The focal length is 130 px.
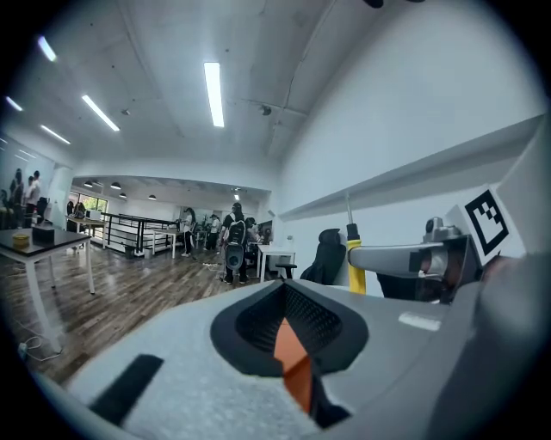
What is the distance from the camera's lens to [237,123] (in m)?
2.378

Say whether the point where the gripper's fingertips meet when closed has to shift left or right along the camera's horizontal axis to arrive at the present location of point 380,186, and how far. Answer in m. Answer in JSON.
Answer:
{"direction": "right", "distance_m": 0.784}

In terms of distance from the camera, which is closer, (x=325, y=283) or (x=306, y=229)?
(x=325, y=283)

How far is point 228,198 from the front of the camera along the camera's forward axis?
16.295ft

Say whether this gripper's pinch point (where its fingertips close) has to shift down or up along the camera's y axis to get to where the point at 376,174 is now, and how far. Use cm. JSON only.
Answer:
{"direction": "up", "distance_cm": 34.0}

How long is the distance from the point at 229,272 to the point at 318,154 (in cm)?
247.0

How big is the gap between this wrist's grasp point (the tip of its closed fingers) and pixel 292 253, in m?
2.199

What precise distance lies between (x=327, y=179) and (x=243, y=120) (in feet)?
7.624

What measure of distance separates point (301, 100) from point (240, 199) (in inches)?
162.28

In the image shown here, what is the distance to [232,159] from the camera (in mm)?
3180

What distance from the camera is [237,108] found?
199.5cm

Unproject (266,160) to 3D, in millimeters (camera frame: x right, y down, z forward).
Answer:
(-320, -1634, 3425)

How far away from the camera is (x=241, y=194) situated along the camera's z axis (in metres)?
5.137

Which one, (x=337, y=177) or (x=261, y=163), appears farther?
(x=261, y=163)

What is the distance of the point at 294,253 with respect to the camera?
2.256 m

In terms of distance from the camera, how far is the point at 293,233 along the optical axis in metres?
2.476

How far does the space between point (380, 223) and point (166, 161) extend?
449.4cm

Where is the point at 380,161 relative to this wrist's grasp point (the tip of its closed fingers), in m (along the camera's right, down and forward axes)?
(0.657, -0.431, 0.568)

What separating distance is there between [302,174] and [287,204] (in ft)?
2.265

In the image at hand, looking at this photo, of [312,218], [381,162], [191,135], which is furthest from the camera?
[191,135]

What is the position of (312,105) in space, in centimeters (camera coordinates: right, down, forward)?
(56.1, -187.6, 170.0)

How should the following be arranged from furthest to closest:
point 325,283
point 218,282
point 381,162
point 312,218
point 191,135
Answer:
point 191,135, point 218,282, point 312,218, point 325,283, point 381,162

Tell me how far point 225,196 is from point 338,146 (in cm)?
467.8

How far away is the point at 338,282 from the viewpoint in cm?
114.2

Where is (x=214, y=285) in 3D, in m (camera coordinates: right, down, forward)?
(-1.132, 1.206, 2.048)

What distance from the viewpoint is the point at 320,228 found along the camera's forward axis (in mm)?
1606
